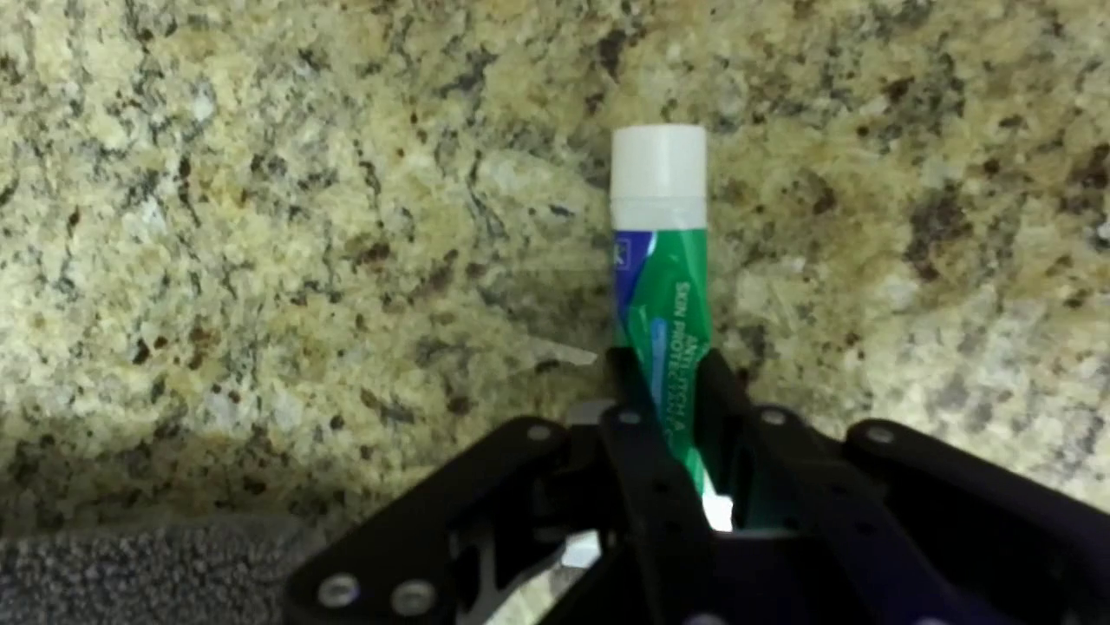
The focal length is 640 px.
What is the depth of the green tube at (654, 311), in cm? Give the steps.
True span: about 2.3 cm
Endpoints: (616, 312), (709, 310)
Apparent span = sqrt((709 - 616)^2 + (312 - 310)^2) = 93 px
Depth = focal length * true span / apparent span = 640 * 2.3 / 93 = 15.8 cm
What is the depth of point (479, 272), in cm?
18.5
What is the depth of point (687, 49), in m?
0.180
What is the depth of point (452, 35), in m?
0.183
